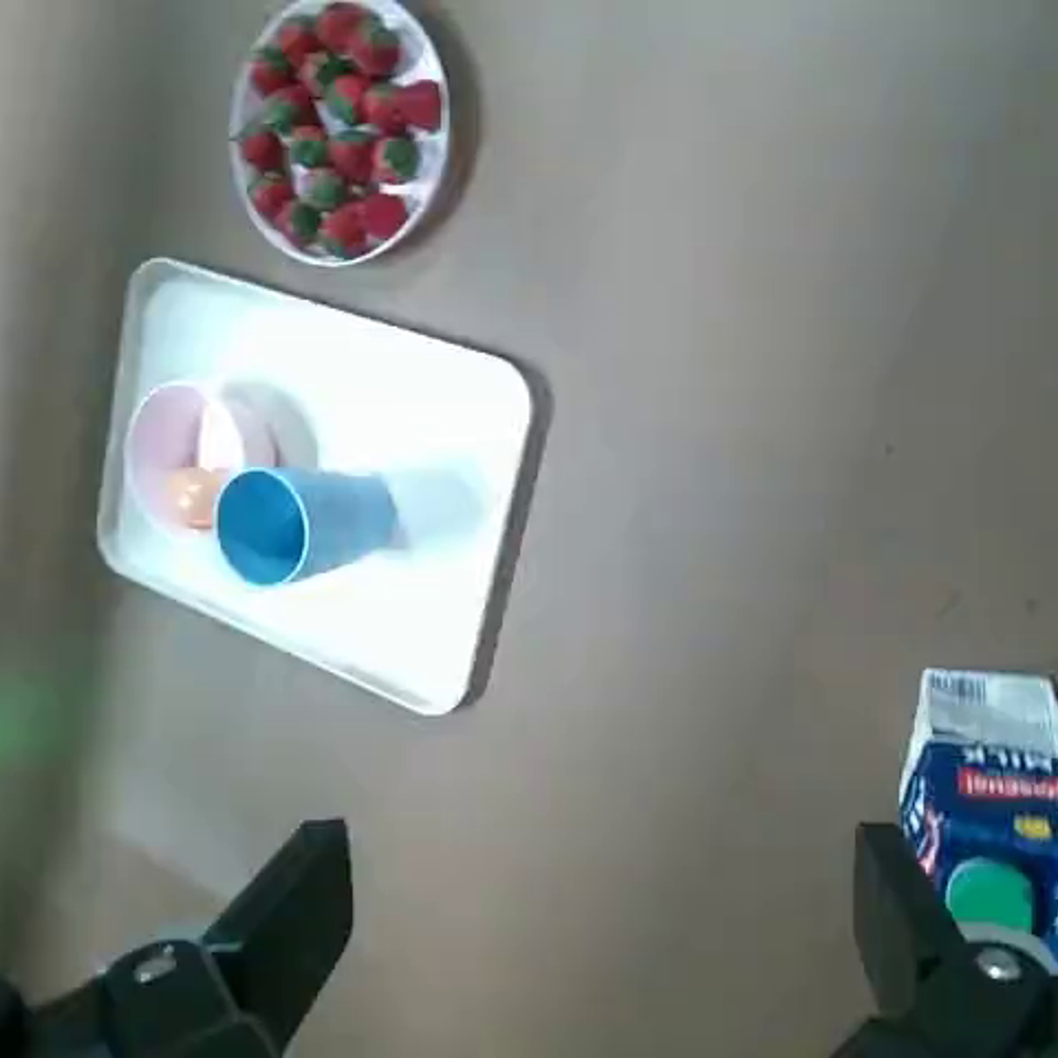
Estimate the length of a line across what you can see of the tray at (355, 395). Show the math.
Physical span ~ 26.7 cm
Edges: (255, 636), (351, 315)
Apparent span = sqrt((351 - 255)**2 + (636 - 315)**2) = 335 px
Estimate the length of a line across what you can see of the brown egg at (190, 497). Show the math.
Physical span ~ 4.3 cm
Edges: (183, 523), (199, 470)
Apparent span = sqrt((199 - 183)**2 + (523 - 470)**2) = 55 px
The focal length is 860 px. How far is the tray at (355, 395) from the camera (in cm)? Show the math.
Distance = focal length * physical span / apparent span = 860 * 26.7 / 335 = 68.5 cm
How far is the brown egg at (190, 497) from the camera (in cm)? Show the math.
Distance = focal length * physical span / apparent span = 860 * 4.3 / 55 = 67.2 cm
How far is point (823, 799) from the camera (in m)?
0.54
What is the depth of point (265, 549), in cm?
57.7
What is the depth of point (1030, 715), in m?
0.46
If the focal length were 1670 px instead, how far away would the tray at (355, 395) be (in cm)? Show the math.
Distance = focal length * physical span / apparent span = 1670 * 26.7 / 335 = 133.1 cm
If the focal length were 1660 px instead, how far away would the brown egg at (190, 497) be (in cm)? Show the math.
Distance = focal length * physical span / apparent span = 1660 * 4.3 / 55 = 129.8 cm
